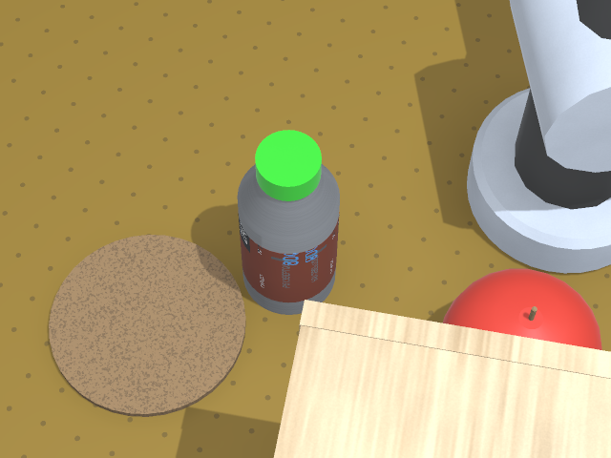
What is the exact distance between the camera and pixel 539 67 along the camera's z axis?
0.602 metres

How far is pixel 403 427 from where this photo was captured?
0.483 metres

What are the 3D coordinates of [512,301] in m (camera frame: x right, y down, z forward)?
(0.096, 0.033, 0.626)

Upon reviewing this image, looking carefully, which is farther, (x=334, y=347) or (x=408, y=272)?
(x=408, y=272)

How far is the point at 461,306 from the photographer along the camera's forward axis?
2.094 feet

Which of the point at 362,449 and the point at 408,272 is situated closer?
the point at 362,449

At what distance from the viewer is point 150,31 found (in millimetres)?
785

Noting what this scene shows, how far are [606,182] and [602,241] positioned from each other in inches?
1.28

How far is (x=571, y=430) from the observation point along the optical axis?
48.3 cm

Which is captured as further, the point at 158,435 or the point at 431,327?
the point at 158,435

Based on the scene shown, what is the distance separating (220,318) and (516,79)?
223 millimetres

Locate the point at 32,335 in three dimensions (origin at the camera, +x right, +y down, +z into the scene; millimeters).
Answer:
(-140, 55, 693)

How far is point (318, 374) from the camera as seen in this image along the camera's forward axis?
0.493 metres

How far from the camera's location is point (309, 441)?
48.0cm

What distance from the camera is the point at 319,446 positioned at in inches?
18.88

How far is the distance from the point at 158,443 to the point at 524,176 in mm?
229

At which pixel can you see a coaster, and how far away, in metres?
[147, 325], 0.692 metres

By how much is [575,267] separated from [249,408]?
0.603 feet
